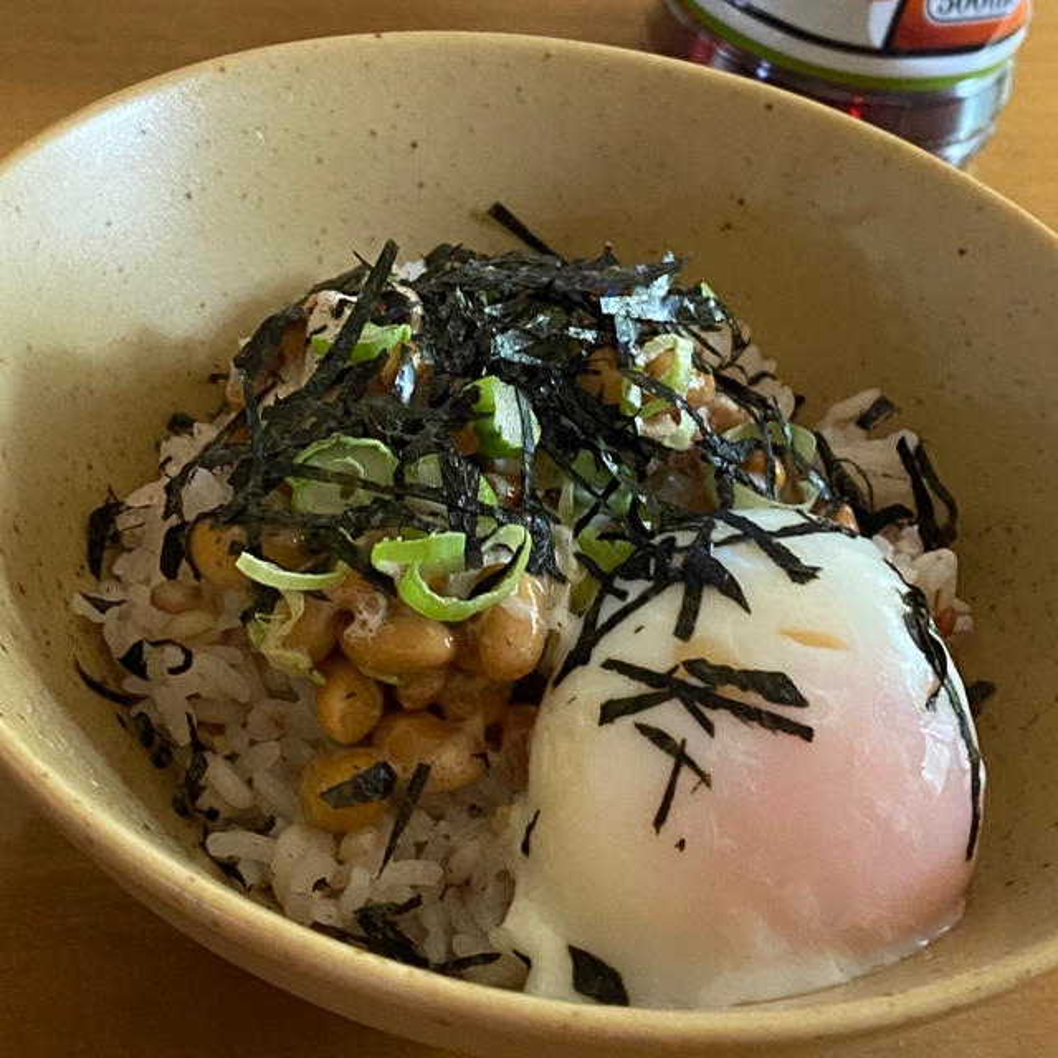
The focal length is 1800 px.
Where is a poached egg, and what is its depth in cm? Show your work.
Location: (746, 787)
Edge pixels: (552, 996), (919, 609)
Apparent size = sqrt((919 - 552)**2 + (996 - 609)**2) = 533 px
Real size ~ 5.9 cm
Distance from the camera = focal length * real size / apparent size = 1800 * 5.9 / 533 = 19.9 cm
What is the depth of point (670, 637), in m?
0.208
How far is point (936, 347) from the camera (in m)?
0.263
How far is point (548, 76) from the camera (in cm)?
26.8
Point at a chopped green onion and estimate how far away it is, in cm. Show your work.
Location: (448, 562)
Edge pixels: (379, 571), (528, 562)
Apparent size = sqrt((528 - 379)**2 + (571 - 562)**2) = 149 px
Real size ~ 1.7 cm
Distance from the camera = focal length * real size / apparent size = 1800 * 1.7 / 149 = 20.5 cm
